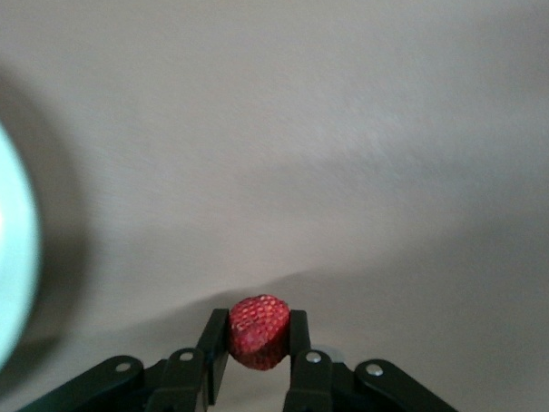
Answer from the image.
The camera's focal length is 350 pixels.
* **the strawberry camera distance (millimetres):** 143
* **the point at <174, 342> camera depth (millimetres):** 183
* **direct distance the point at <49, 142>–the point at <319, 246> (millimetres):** 145
